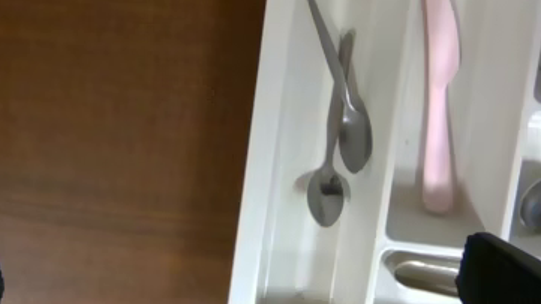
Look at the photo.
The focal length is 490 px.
Prompt: Does the pale pink plastic knife at (439,14) appear on the left or right relative to the tool tip?
Response: Right.

Prompt: Is the handle at (436,163) left or right of the robot hand?
Response: Right.

Prompt: Moving forward 10 cm along where it's aimed, does the hand stay short of the handle at (436,163)? Yes or no?
Response: Yes.

Prompt: Along the approach direction, how far is the pale pink plastic knife at (439,14) past the fingertips (centimeters)?
Response: 26.8 cm.

